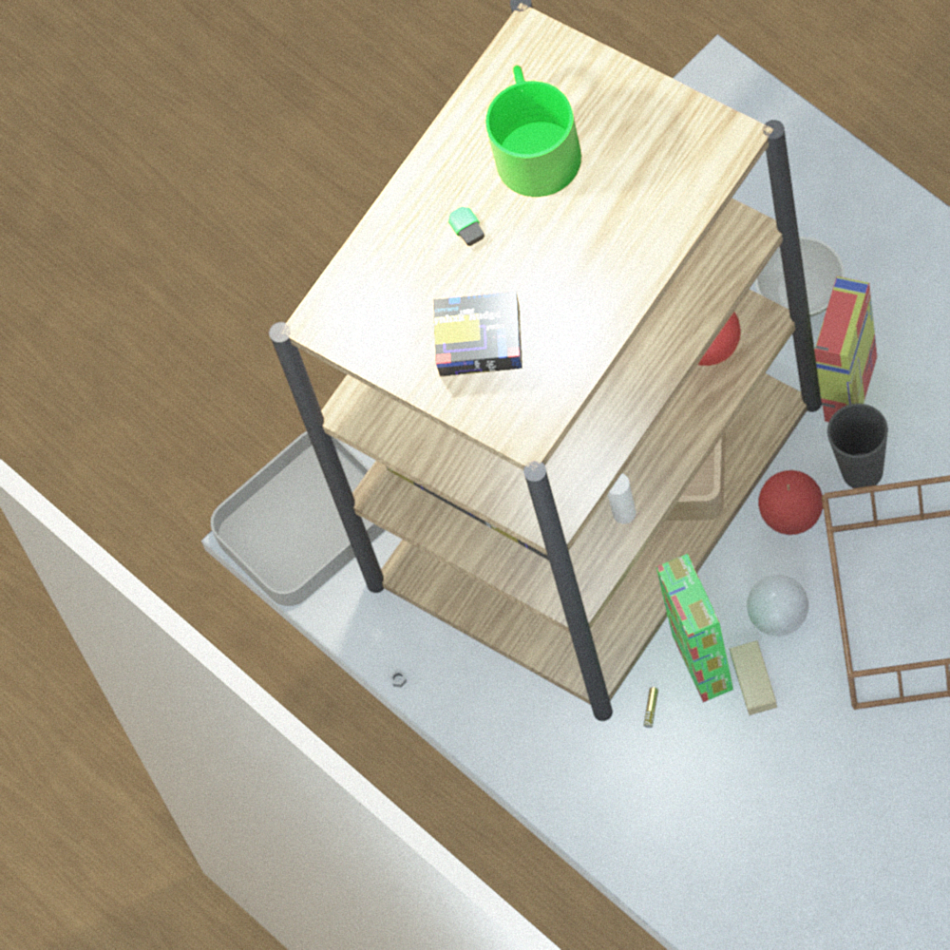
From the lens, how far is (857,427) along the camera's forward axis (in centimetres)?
458.4

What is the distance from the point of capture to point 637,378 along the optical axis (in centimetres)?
425.3

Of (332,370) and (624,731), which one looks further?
(332,370)

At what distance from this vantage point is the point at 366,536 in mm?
4523

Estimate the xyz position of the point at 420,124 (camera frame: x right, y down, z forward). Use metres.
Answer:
(-0.074, -0.474, 5.729)

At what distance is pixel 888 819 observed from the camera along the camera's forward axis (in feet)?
14.592

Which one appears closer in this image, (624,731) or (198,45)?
(624,731)

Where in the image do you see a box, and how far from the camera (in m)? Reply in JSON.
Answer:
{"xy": [478, 333], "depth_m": 4.044}

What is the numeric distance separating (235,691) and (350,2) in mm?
1933

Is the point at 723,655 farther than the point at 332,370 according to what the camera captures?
No

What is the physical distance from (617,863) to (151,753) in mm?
656

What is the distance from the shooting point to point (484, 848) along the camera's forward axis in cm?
526.5

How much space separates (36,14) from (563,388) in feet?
6.739

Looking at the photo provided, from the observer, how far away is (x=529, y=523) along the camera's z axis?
13.778ft

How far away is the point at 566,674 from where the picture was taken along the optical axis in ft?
14.934

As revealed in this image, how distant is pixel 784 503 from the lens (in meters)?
4.552

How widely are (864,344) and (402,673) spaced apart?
0.614m

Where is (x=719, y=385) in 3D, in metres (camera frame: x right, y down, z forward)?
(0.258, -0.095, 4.457)

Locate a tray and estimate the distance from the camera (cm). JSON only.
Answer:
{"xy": [290, 523], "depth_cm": 468.8}
